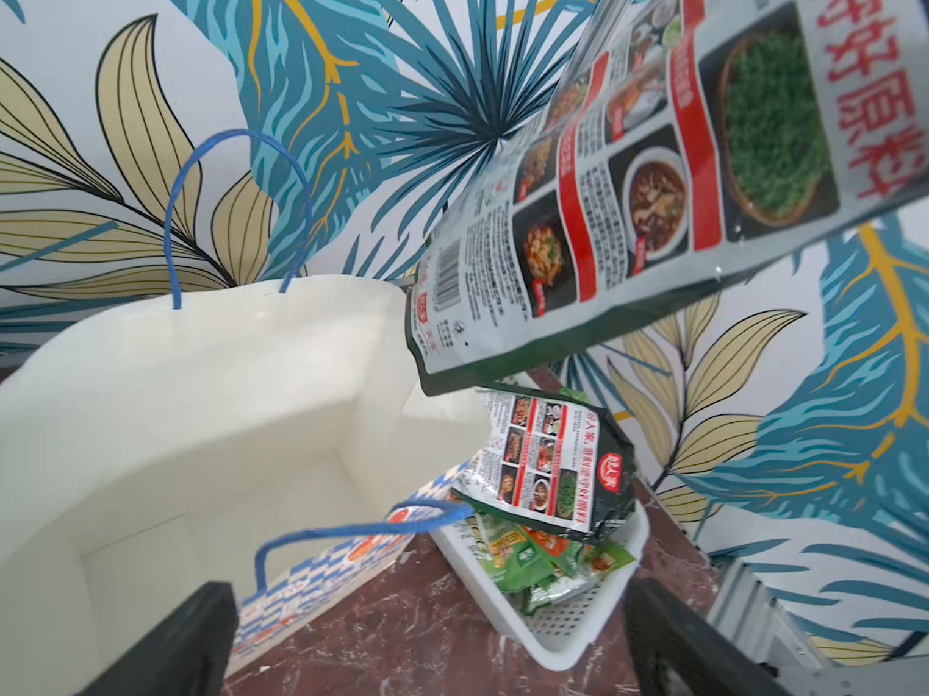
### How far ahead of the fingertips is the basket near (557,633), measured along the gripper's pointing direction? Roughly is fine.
8 inches

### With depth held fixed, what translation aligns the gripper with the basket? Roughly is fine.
5 inches right; 13 inches down

